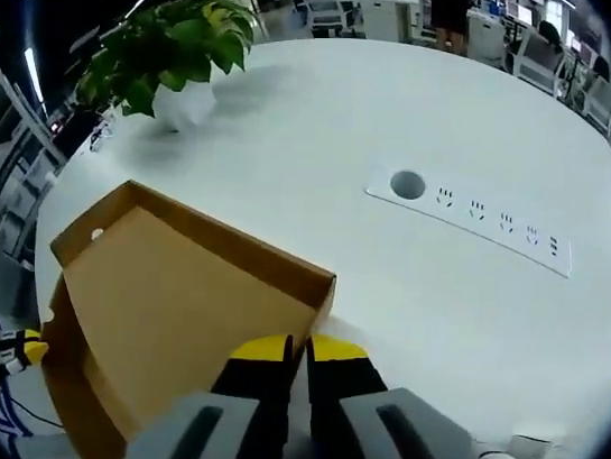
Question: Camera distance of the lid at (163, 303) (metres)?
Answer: 0.167 m.

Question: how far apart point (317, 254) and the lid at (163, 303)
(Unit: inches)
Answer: 5.9 in.

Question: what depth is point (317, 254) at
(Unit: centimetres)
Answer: 22.7 cm.

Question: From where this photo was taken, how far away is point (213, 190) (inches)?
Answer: 12.0 in.

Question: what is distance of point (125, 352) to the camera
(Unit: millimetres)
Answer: 129 mm.

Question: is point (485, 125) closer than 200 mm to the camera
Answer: Nope.

